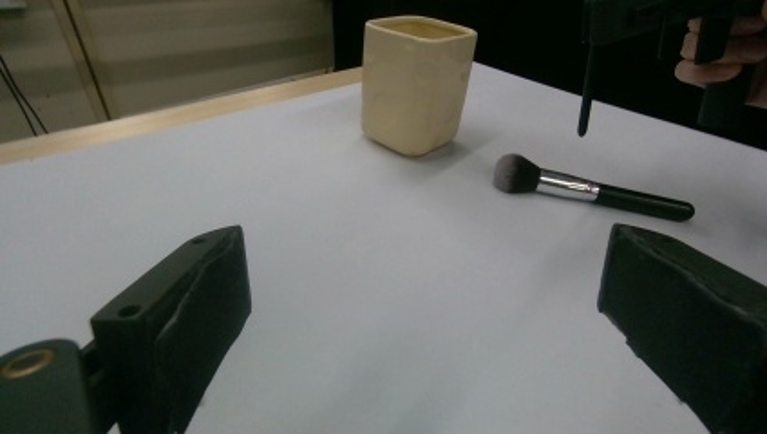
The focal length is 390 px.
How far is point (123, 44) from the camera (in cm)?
123.7
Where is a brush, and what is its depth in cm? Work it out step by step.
Location: (520, 176)
Edges: (494, 170), (687, 202)
Span in pixels = √((687 - 494)² + (202 - 170)²) = 196 px
Physical span ≈ 16.0 cm
Depth = focal length × physical span / span in pixels = 390 × 16.0 / 196 = 31.8 cm
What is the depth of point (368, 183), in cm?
33.6
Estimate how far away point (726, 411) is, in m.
0.064
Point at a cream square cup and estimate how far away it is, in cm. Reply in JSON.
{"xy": [418, 47], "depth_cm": 31.1}
